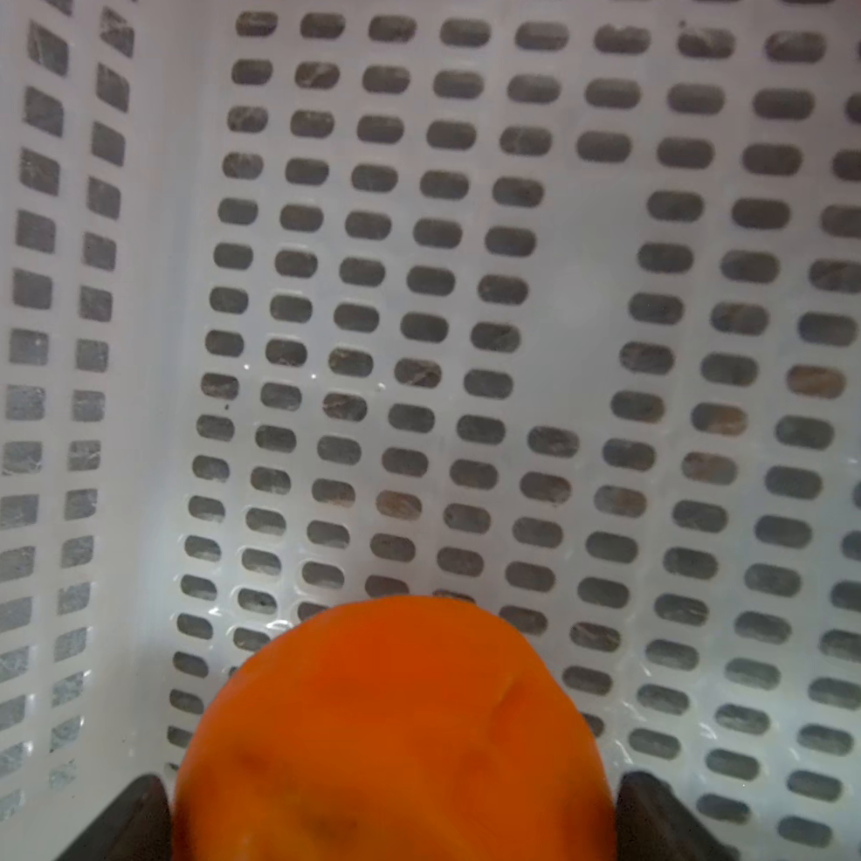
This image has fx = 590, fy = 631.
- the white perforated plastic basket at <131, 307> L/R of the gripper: left
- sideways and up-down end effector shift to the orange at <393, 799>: 0.1cm to the left / 1.5cm up
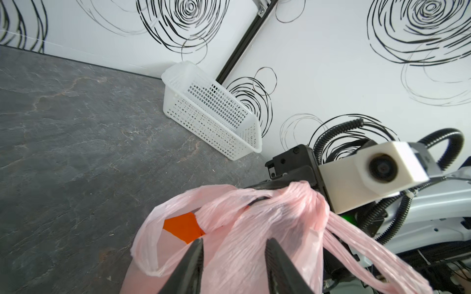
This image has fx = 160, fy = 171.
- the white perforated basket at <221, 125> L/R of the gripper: left
